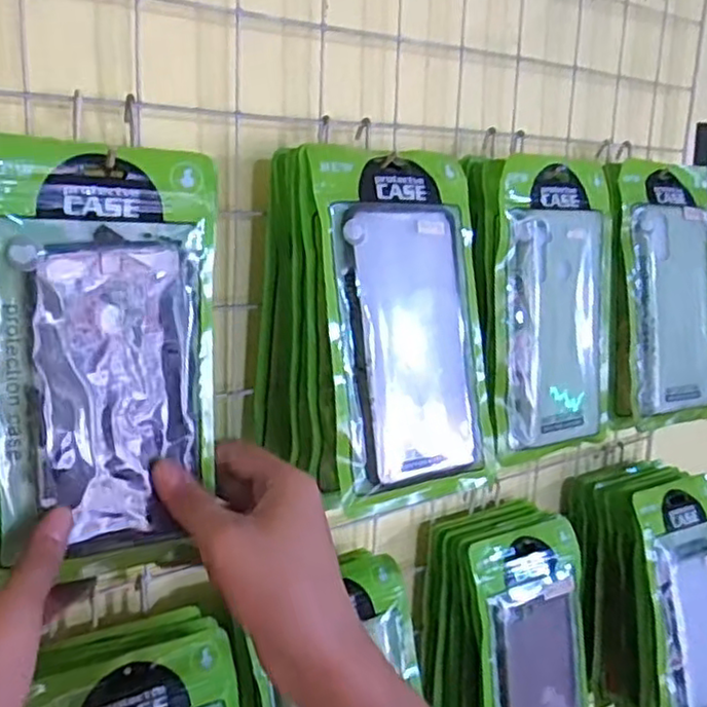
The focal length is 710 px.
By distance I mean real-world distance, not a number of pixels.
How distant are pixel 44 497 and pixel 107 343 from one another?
0.256 ft

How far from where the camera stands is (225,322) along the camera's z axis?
0.452 m

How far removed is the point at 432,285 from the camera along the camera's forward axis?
16.69 inches

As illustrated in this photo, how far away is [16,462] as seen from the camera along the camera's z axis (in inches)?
13.17

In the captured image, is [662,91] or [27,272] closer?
[27,272]

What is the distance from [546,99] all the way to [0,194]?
42.0 centimetres

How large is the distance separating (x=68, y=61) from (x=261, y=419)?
0.235 metres

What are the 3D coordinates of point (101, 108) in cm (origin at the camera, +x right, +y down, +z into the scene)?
(-14.0, -13.6, 38.2)

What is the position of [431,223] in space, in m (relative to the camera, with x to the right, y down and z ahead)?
(0.047, -0.079, 0.422)

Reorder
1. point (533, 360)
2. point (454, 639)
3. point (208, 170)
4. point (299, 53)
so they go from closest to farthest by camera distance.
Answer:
point (208, 170) → point (299, 53) → point (533, 360) → point (454, 639)

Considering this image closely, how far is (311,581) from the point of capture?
13.04 inches

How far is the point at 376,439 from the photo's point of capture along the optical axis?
404 mm

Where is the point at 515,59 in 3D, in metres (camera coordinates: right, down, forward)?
(0.121, -0.220, 0.512)

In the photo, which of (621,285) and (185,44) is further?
(621,285)

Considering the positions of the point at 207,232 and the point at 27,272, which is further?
the point at 207,232

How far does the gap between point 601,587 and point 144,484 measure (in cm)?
45.8

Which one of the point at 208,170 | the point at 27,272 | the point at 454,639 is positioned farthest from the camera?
the point at 454,639

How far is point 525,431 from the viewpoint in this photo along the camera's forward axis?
0.492 meters

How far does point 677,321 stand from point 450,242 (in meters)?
0.236

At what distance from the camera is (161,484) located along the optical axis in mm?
359

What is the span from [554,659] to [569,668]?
0.019m

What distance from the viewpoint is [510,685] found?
551 mm

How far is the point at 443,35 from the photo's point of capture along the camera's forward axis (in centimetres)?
48.4
